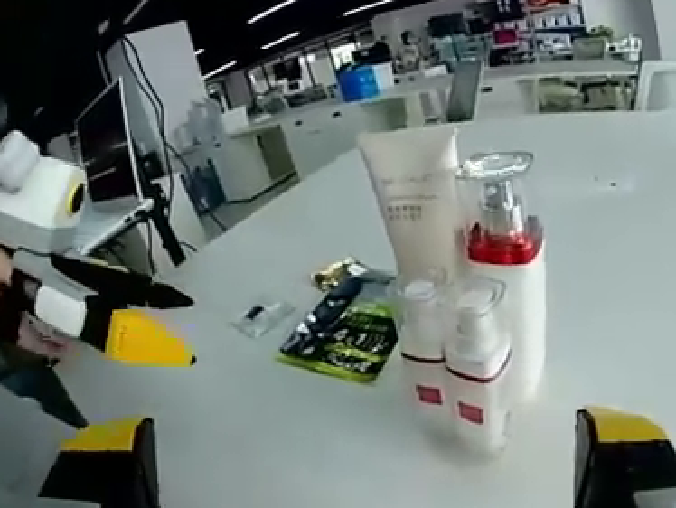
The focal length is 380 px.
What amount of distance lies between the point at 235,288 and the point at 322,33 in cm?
569.0

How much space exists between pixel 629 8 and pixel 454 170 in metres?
6.055

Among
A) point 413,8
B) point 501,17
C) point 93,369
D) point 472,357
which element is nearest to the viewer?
point 472,357

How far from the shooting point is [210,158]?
12.799 ft

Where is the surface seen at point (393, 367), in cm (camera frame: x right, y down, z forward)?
(4.5, 9.4, 30.2)

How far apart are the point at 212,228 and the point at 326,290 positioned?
3244mm

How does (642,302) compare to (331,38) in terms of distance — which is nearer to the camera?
(642,302)

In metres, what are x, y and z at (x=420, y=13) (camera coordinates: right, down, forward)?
(1.121, -3.452, 4.584)

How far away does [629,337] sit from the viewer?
229 millimetres

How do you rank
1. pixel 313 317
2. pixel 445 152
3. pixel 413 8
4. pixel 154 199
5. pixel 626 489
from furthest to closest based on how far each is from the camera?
pixel 413 8
pixel 154 199
pixel 313 317
pixel 445 152
pixel 626 489

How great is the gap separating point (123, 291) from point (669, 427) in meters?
0.407

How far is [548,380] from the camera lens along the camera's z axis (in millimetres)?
232

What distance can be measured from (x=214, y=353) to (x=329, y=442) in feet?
0.646

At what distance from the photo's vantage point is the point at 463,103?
1932mm

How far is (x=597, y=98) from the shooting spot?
297.3 cm

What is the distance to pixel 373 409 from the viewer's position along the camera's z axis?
26.9cm

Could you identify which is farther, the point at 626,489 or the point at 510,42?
the point at 510,42

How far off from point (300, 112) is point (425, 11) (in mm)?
3146

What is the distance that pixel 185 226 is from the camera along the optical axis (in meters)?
2.164

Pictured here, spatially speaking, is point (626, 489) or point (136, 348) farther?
point (136, 348)

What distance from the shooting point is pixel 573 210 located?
16.65 inches

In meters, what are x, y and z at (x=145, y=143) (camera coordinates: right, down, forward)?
(-2.303, -1.292, 3.986)

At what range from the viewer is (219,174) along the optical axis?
3.915m
